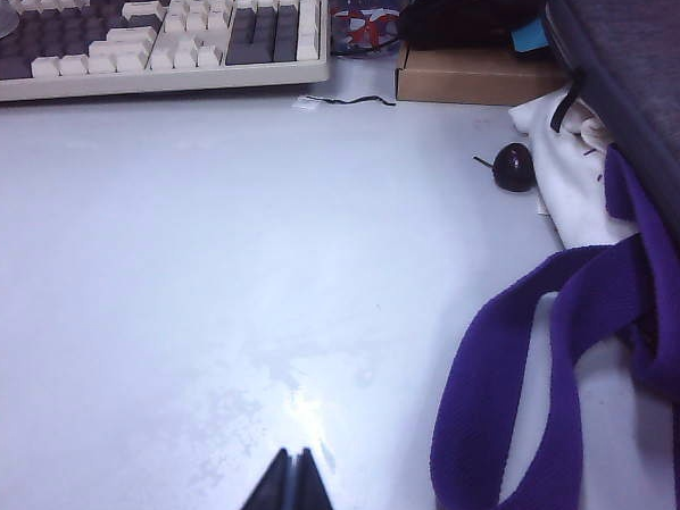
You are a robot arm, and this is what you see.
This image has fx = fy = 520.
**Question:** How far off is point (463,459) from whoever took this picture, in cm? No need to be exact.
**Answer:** about 21 cm

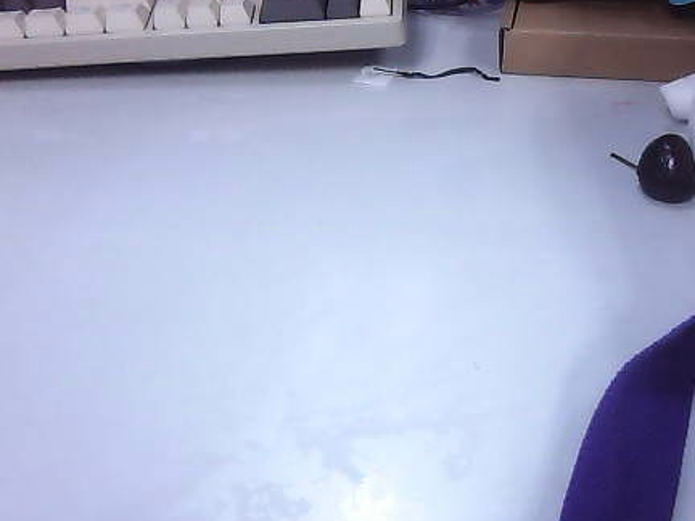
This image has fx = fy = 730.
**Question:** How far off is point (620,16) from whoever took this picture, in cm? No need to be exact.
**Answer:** about 42 cm

